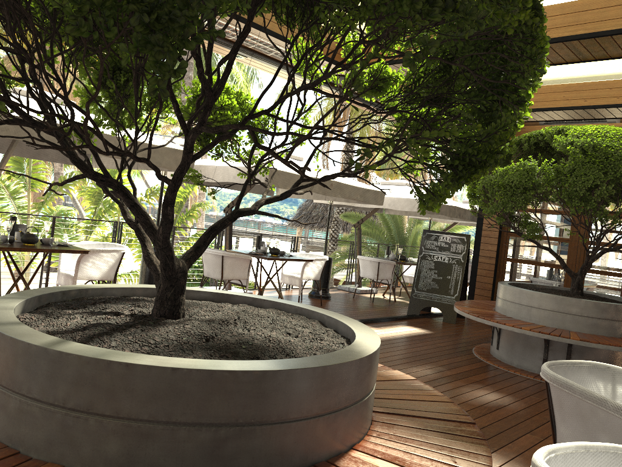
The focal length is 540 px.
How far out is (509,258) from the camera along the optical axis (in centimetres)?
954

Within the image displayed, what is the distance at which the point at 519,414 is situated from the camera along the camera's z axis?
422 centimetres

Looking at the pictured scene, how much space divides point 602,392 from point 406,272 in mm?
8384

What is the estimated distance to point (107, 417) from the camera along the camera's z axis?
61.4 inches

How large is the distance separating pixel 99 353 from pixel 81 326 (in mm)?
462

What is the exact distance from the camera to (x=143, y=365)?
1.55 metres

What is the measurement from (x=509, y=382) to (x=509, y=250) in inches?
189

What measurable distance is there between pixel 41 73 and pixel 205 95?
1187 millimetres

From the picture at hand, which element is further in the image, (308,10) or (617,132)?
(617,132)

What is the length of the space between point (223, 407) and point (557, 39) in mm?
4055

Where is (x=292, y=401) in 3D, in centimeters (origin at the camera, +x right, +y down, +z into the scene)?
(-6, 56, 169)

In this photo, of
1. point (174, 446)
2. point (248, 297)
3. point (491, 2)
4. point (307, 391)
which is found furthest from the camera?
point (248, 297)

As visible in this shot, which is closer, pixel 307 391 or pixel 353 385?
pixel 307 391

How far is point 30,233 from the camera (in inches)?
209

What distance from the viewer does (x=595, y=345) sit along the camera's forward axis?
4925 mm

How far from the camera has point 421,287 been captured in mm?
8618

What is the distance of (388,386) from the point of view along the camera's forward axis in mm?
2734

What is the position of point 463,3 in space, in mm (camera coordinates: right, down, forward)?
(347, -500, 1230)

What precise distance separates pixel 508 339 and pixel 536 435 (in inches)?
85.7

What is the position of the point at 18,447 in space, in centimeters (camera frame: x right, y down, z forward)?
(-88, 68, 163)

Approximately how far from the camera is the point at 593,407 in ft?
7.16

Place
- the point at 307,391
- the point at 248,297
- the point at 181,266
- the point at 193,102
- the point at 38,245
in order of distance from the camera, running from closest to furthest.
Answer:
the point at 307,391, the point at 181,266, the point at 248,297, the point at 193,102, the point at 38,245

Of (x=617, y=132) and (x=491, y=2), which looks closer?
(x=491, y=2)
